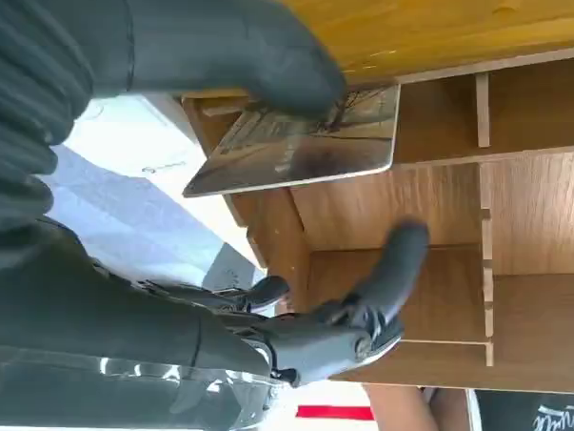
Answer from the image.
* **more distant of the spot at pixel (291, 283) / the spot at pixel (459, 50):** the spot at pixel (291, 283)
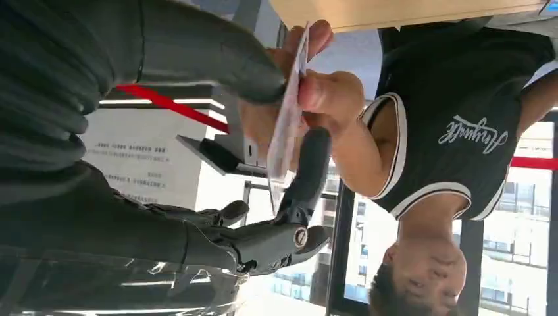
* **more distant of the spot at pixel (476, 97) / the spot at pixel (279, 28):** the spot at pixel (279, 28)
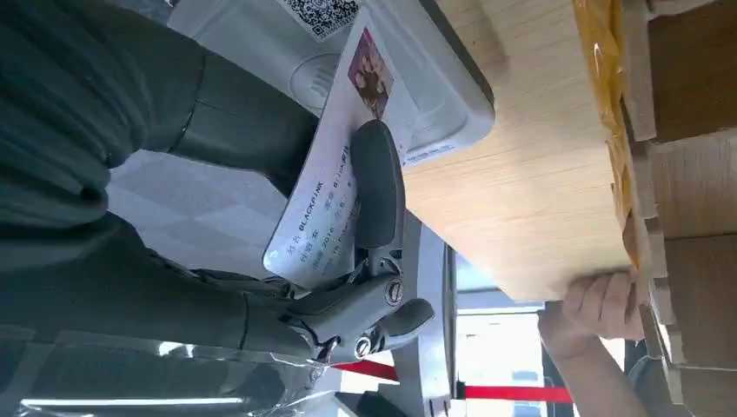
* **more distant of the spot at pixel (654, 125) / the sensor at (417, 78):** the sensor at (417, 78)
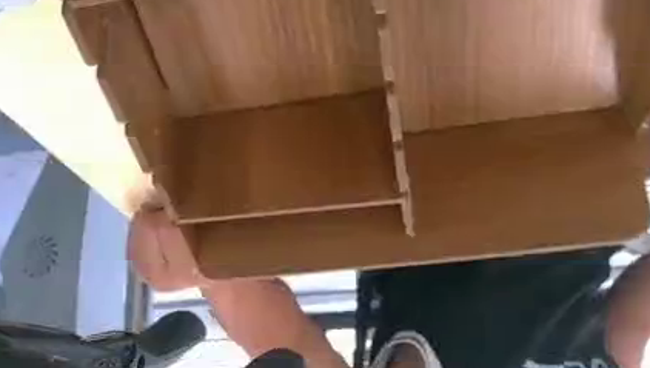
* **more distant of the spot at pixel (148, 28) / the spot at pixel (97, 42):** the spot at pixel (148, 28)
